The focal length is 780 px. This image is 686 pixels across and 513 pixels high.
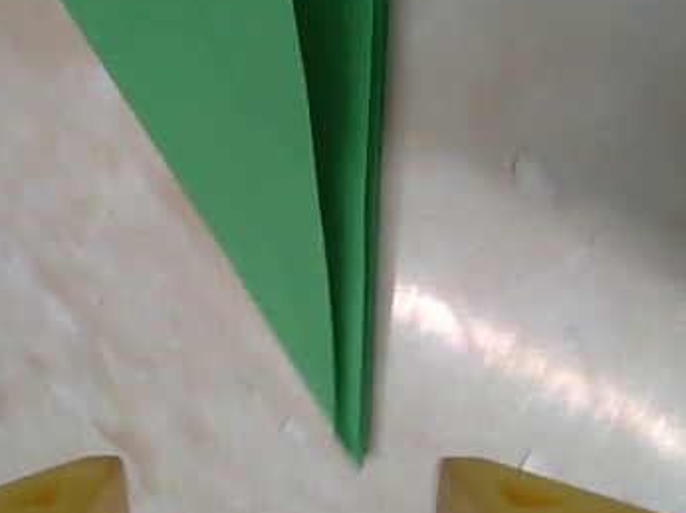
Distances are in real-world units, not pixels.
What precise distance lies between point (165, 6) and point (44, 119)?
0.056 m

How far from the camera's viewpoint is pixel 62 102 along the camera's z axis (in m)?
0.198

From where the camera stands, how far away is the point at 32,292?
0.733 feet

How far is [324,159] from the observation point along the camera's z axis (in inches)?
6.05

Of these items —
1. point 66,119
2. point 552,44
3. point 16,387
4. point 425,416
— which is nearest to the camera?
point 552,44

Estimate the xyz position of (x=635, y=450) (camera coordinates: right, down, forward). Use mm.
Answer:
(48, 32, 135)

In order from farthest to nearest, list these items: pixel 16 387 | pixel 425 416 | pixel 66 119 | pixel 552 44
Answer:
pixel 16 387 > pixel 66 119 > pixel 425 416 > pixel 552 44

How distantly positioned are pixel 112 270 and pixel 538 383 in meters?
0.113

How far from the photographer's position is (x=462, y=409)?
15.2 centimetres

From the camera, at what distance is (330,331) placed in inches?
6.40

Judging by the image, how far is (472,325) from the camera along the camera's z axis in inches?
5.77

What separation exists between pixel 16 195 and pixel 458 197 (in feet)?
0.451

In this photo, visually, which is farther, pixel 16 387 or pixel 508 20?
pixel 16 387

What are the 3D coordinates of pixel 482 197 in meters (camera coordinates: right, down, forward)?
(0.024, -0.011, 0.140)

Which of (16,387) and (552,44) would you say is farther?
(16,387)

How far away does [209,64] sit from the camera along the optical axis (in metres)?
0.166

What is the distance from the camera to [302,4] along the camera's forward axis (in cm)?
14.9

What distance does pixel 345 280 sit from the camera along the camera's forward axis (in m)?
0.157

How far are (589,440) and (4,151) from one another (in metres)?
0.171

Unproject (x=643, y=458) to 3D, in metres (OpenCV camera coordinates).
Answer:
(0.049, 0.033, 0.135)

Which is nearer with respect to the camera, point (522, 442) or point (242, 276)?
point (522, 442)

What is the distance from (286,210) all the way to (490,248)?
4.4 centimetres
